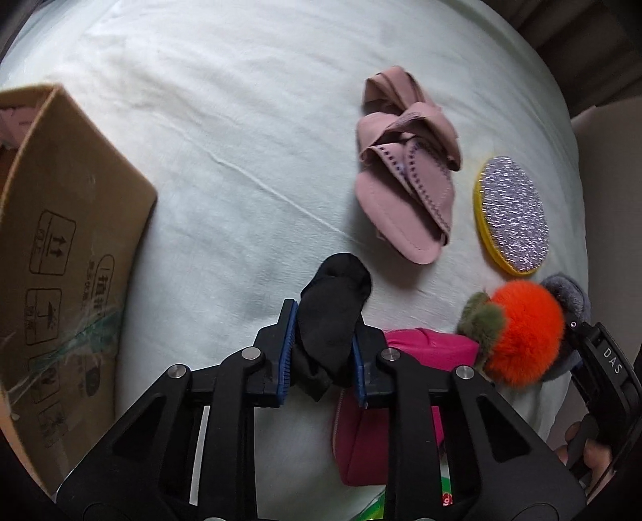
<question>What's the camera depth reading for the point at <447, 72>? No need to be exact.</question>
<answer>0.20 m.</answer>
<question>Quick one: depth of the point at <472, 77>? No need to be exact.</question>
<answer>0.22 m.</answer>
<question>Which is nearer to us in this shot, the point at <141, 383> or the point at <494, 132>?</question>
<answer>The point at <141, 383>.</answer>
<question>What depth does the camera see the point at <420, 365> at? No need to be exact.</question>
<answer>0.07 m.</answer>
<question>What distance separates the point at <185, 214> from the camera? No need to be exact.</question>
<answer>0.12 m.</answer>
